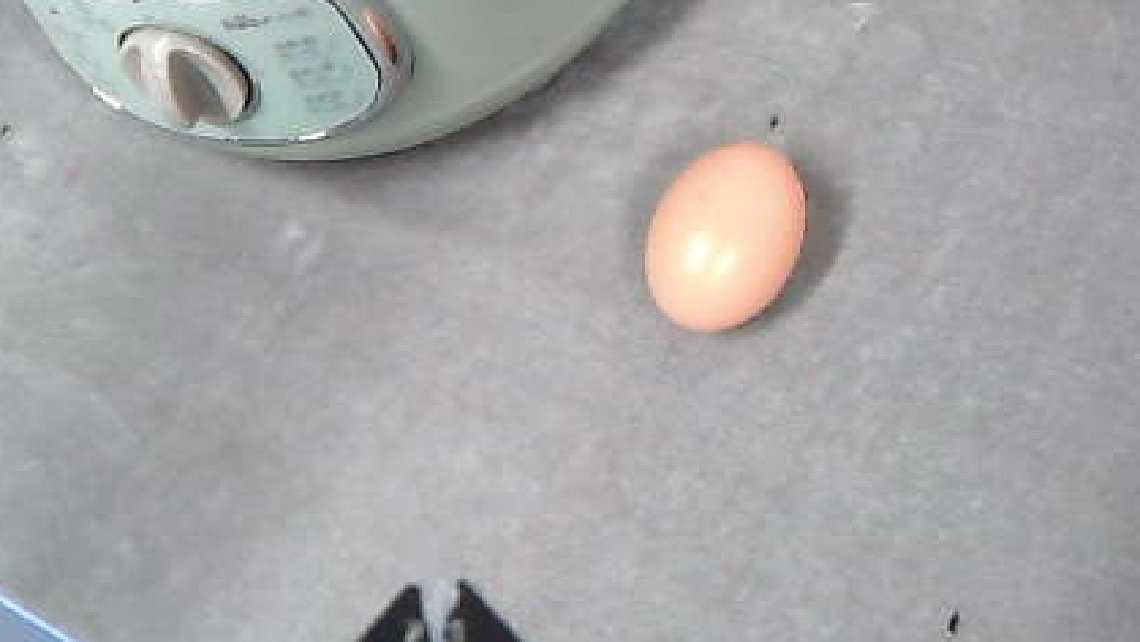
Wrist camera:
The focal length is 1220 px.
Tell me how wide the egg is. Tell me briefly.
Best guess: 1.7 inches.
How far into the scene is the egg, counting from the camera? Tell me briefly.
About 13.9 inches from the camera.
